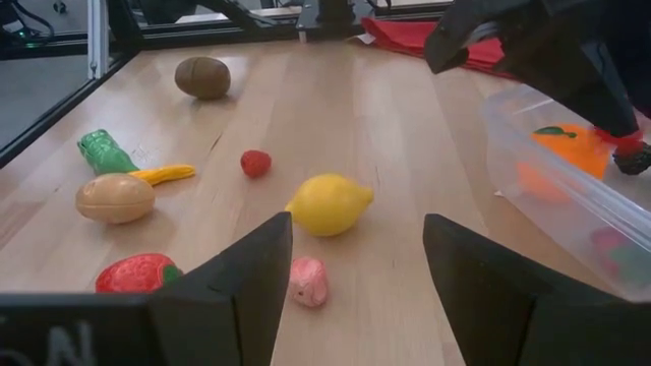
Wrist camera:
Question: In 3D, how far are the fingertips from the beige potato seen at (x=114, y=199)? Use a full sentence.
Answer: The beige potato seen at (x=114, y=199) sits 0.221 meters from the gripper's fingertips.

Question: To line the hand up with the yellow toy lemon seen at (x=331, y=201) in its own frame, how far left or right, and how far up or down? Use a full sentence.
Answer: In gripper coordinates, pointing the fingers straight at the yellow toy lemon seen at (x=331, y=201) calls for a shift of 0.007 meters left and 0.036 meters down.

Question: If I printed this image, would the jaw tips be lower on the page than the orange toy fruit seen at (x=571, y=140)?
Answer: Yes.

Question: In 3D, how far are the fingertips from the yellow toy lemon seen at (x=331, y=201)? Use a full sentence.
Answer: The yellow toy lemon seen at (x=331, y=201) sits 0.113 meters from the gripper's fingertips.

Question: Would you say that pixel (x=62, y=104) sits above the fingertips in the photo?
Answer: Yes.

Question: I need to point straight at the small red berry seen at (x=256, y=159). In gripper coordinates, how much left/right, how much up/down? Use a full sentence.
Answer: In the gripper's own frame, pointing the fingers straight at the small red berry seen at (x=256, y=159) calls for a shift of 0.072 meters left and 0.030 meters down.

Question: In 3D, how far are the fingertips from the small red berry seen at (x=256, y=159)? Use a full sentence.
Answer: The small red berry seen at (x=256, y=159) sits 0.203 meters from the gripper's fingertips.

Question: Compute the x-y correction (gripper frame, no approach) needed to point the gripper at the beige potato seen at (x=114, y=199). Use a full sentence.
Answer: To line the gripper up with the beige potato seen at (x=114, y=199) in its own frame, it should move 0.171 meters left and 0.046 meters down.

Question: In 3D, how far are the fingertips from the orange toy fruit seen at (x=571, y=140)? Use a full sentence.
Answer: The orange toy fruit seen at (x=571, y=140) sits 0.198 meters from the gripper's fingertips.

